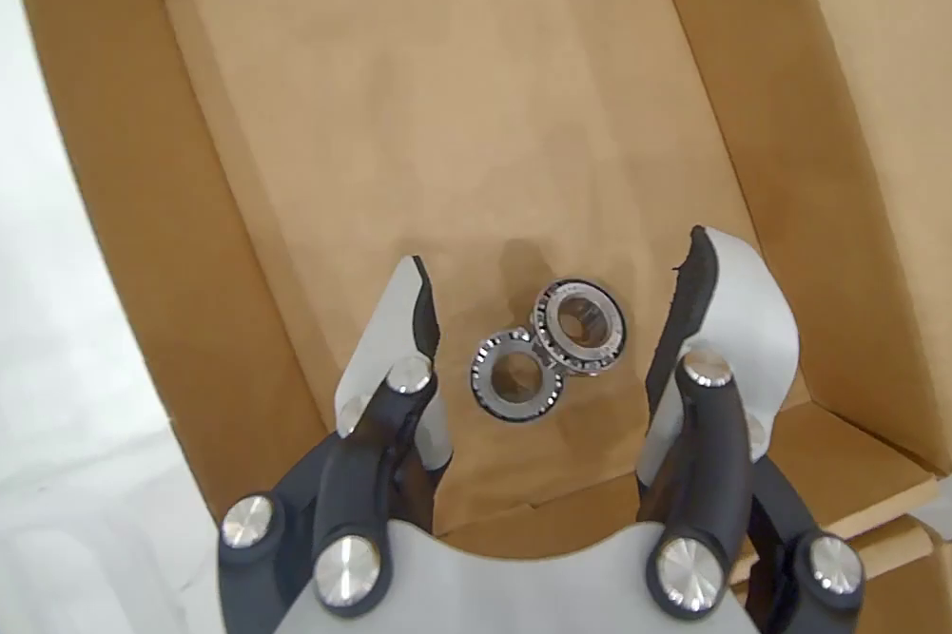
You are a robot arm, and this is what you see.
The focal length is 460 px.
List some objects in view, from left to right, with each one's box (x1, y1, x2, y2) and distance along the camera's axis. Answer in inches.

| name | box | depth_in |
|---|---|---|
| metal roller bearing | [470, 327, 563, 423] | 7.1 |
| metal roller bearing | [532, 279, 626, 375] | 7.1 |

